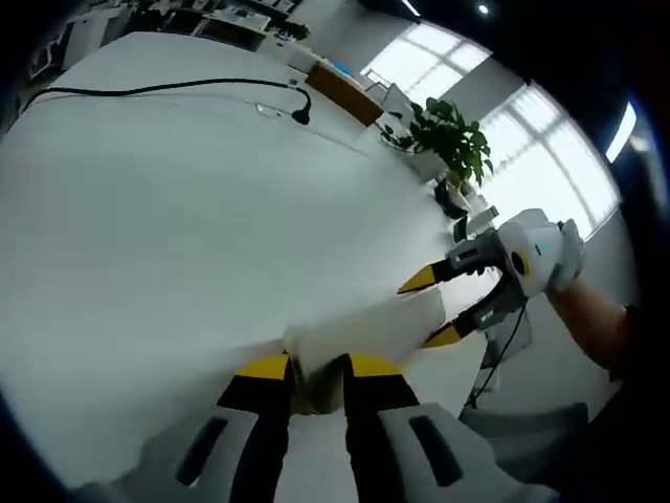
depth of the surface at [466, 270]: 21 cm.
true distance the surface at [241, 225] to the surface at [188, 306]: 8 cm.
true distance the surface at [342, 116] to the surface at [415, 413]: 72 cm.
